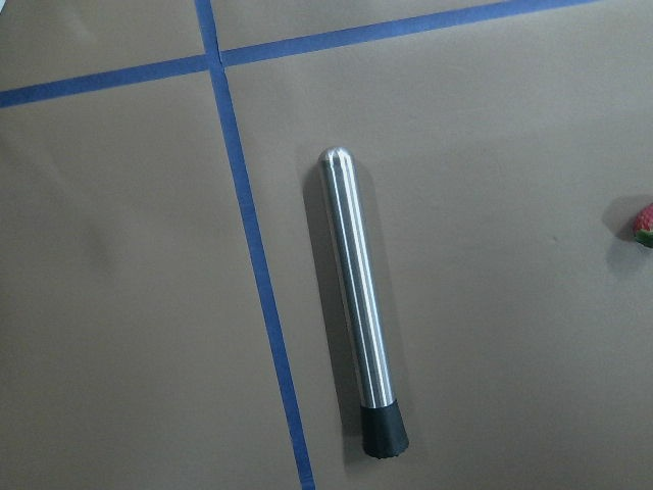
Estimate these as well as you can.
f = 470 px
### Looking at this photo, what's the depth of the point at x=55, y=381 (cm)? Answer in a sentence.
The camera is separated from the point at x=55, y=381 by 31.8cm.

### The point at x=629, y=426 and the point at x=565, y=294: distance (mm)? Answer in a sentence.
The distance from the point at x=629, y=426 to the point at x=565, y=294 is 119mm.

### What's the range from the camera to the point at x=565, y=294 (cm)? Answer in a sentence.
From where the picture was taken, the point at x=565, y=294 is about 34.2cm away.

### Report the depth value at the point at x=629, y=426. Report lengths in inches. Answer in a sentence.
The distance from the camera to the point at x=629, y=426 is 14.2in.

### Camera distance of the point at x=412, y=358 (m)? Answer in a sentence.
The point at x=412, y=358 appears at a camera distance of 0.338m.

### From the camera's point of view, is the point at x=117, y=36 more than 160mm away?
Yes

